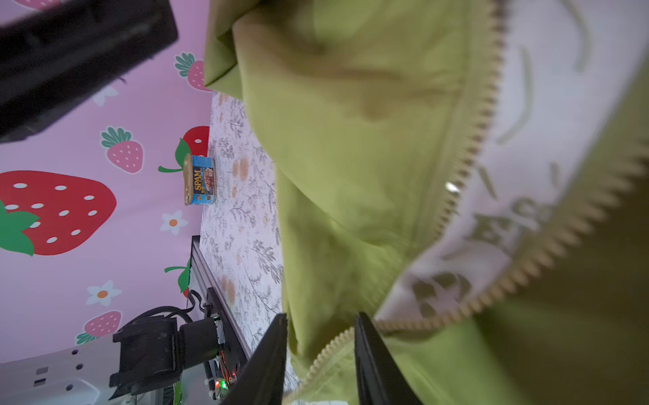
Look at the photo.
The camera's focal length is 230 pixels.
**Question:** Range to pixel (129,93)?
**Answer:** Depth: 49.3 centimetres.

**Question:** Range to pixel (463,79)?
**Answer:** Depth: 6.5 centimetres.

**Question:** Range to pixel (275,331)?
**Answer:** Depth: 8.0 centimetres.

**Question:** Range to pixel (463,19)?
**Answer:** Depth: 6.6 centimetres.

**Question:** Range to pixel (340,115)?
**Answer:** Depth: 8.7 centimetres.

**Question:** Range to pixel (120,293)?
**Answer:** Depth: 56.5 centimetres.

